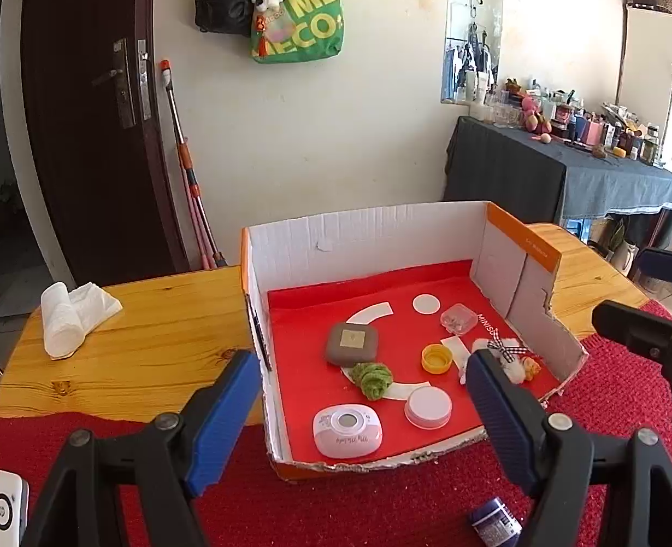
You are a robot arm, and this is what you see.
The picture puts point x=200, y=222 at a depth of 119.9 centimetres.
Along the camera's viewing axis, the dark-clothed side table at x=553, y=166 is 81.9 centimetres out.
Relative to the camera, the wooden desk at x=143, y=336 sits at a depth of 35.3 centimetres.
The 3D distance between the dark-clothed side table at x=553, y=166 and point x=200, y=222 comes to 123.9 centimetres.
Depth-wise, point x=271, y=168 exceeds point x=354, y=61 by 20.0 centimetres.
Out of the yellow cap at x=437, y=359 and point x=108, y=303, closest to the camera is the yellow cap at x=437, y=359.
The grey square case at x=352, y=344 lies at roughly 31.0 centimetres from the camera.
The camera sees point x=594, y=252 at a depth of 47.0 centimetres.
